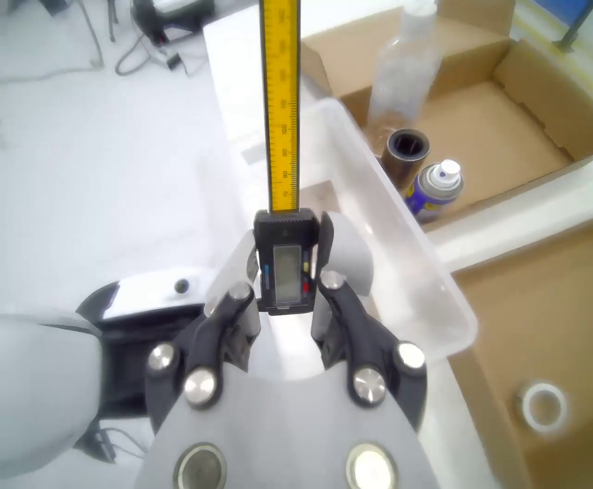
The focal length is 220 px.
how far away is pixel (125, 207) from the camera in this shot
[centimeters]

around 140.9 cm

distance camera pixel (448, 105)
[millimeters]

around 349 mm

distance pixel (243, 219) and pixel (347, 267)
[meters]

around 0.284 m

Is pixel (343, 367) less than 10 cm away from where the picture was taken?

yep

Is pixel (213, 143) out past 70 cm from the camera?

yep

